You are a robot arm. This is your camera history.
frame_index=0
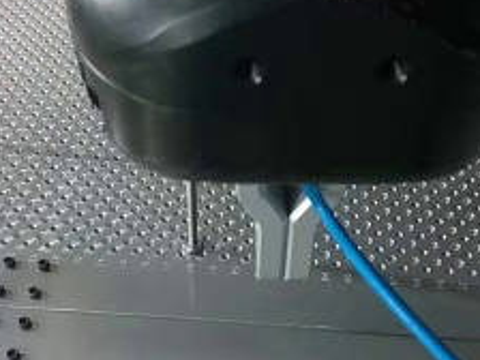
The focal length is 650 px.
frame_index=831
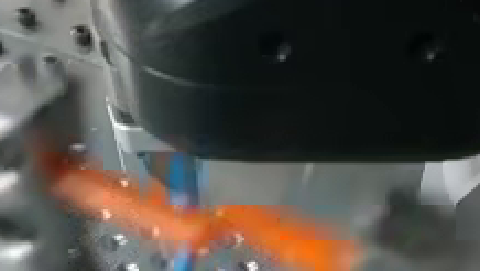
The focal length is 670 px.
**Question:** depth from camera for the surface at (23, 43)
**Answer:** Roughly 336 mm.

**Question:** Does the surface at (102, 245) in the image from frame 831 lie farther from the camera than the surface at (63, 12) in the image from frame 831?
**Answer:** No.

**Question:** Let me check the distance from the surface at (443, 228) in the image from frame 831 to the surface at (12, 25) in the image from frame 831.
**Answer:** Roughly 230 mm.

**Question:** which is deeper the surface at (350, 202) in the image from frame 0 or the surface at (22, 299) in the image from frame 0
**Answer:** The surface at (350, 202) in the image from frame 0.

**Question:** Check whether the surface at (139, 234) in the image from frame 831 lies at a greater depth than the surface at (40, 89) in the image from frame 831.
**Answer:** No.

